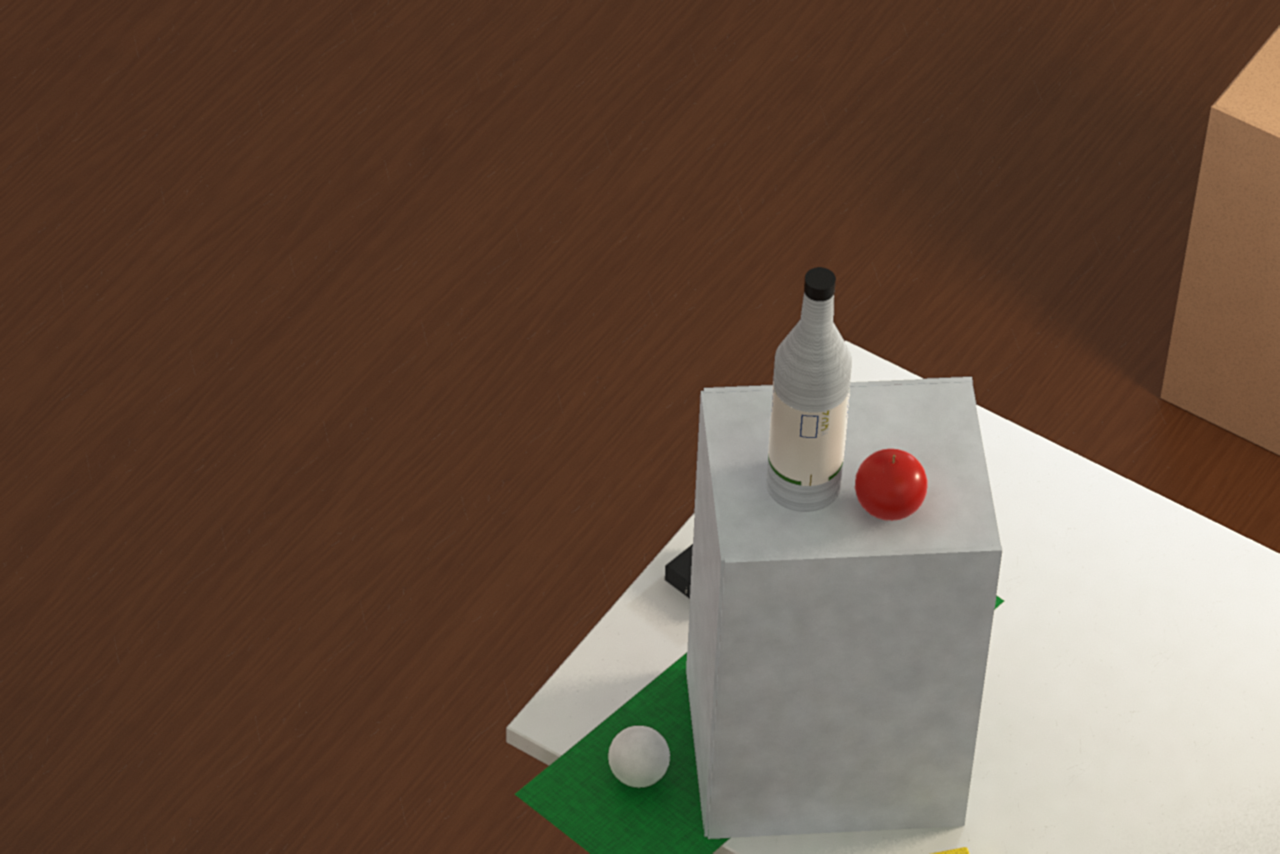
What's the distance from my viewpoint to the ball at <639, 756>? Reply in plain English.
From the viewpoint of this photo, the ball at <639, 756> is 4.52m away.
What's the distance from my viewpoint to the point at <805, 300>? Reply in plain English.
From the viewpoint of this photo, the point at <805, 300> is 4.04m away.
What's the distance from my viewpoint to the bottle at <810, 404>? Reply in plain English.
From the viewpoint of this photo, the bottle at <810, 404> is 4.10m away.
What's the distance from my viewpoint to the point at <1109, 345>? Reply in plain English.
From the viewpoint of this photo, the point at <1109, 345> is 6.21m away.
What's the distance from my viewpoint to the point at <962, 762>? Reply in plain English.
From the viewpoint of this photo, the point at <962, 762> is 4.45m away.
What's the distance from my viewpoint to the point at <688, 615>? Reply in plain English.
From the viewpoint of this photo, the point at <688, 615> is 4.73m away.
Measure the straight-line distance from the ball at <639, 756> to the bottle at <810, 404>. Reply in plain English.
Measured point to point, the ball at <639, 756> and the bottle at <810, 404> are 0.59m apart.
